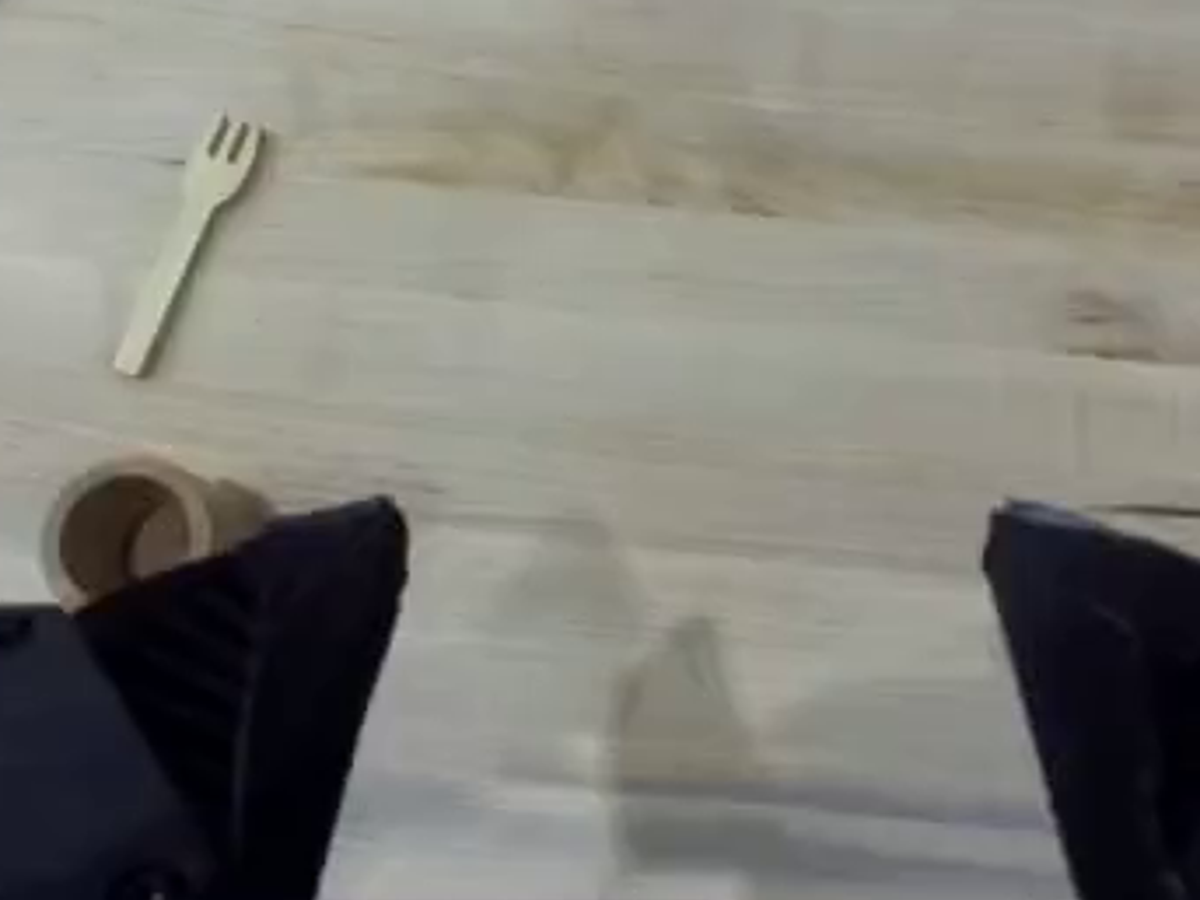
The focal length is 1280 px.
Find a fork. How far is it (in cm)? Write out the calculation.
Position in the image: (222, 162)
Endpoints: (114, 365), (241, 124)
Span in pixels = √((241 − 114)² + (365 − 124)²) = 272 px
Actual span ≈ 10.9 cm
Distance from the camera = focal length × actual span ÷ span in pixels = 1280 × 10.9 ÷ 272 = 51.3 cm
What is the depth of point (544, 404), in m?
0.492
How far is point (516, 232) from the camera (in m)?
0.507
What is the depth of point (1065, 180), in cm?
50.9
